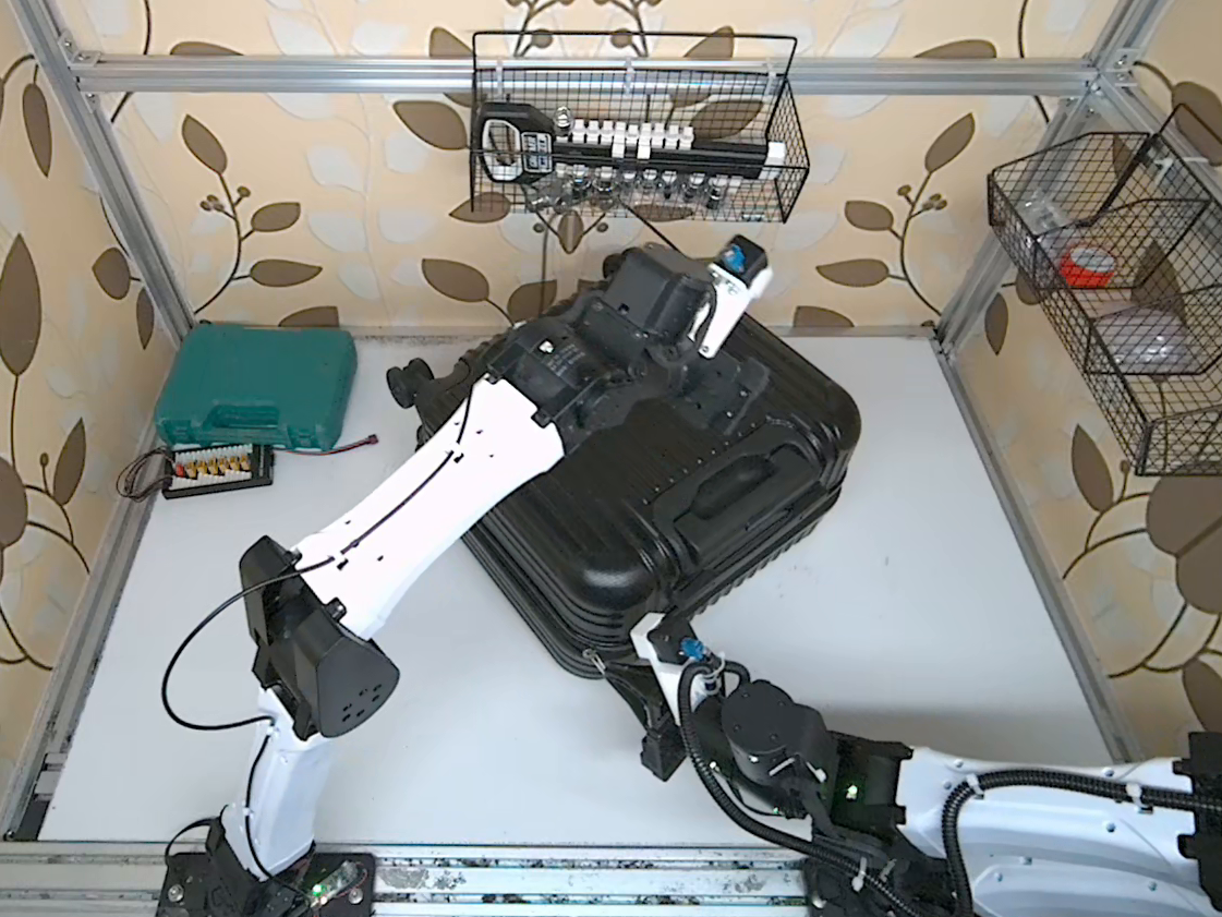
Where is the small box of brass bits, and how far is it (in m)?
(206, 467), 1.057 m
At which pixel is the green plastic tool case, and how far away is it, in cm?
(208, 394), 107.8 cm
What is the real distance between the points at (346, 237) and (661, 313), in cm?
70.5
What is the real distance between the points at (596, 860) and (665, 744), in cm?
18.4
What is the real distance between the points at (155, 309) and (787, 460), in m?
0.94
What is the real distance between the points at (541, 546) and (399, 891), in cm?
35.5
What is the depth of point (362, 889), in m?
0.76
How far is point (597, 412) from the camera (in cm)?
52.4
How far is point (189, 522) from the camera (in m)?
1.04
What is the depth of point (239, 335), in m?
1.18
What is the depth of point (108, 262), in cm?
108.0
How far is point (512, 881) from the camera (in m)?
0.77
